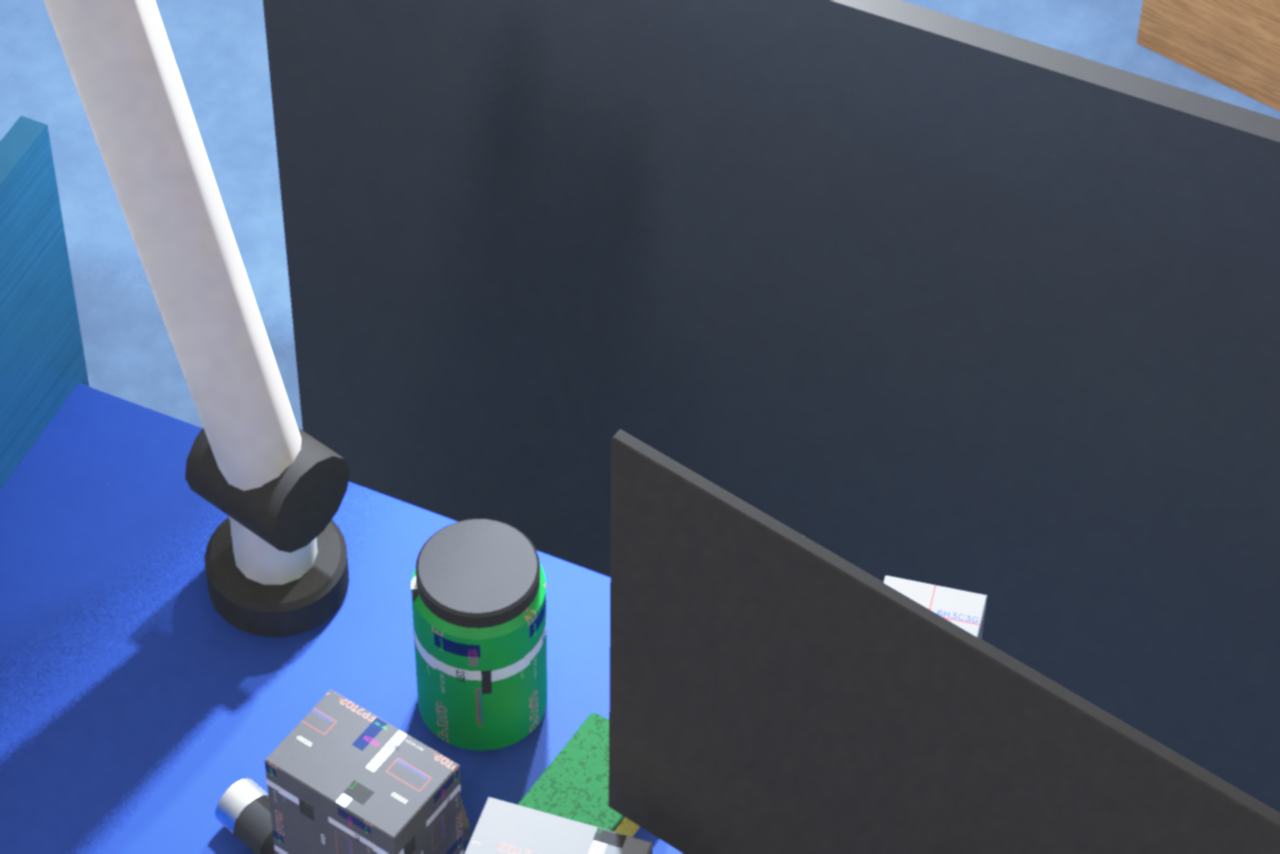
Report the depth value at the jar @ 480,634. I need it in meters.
2.25 meters
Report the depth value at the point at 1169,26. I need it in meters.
3.72 meters
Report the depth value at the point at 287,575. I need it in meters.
2.39 meters
